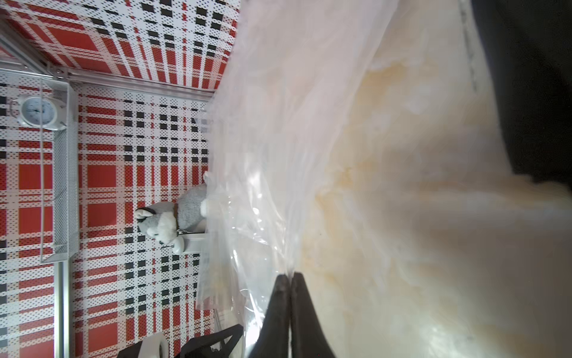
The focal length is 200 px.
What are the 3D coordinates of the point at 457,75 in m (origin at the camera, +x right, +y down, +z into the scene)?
(0.070, -0.038, 0.082)

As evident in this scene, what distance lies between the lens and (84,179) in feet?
2.029

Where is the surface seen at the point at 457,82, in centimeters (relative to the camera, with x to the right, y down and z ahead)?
(7.0, -3.6, 8.2)

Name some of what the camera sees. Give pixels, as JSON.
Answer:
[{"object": "black folded shirt", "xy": [532, 78]}]

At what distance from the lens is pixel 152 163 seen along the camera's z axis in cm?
70.2

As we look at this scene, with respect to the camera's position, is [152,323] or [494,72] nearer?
[494,72]

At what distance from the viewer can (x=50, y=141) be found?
22.40 inches

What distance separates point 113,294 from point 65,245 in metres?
0.200

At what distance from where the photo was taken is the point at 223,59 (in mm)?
596

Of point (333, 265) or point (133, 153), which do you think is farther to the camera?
point (133, 153)

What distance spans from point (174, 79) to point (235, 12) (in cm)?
36.4

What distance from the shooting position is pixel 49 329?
1.861ft

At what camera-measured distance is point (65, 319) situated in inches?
22.82

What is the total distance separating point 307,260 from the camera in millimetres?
180

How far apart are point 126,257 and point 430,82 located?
2.874ft

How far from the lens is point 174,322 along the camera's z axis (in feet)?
2.366

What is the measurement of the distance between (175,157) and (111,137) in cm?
19.0

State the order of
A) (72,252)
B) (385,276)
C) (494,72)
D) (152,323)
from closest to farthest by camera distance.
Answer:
(494,72) < (385,276) < (72,252) < (152,323)
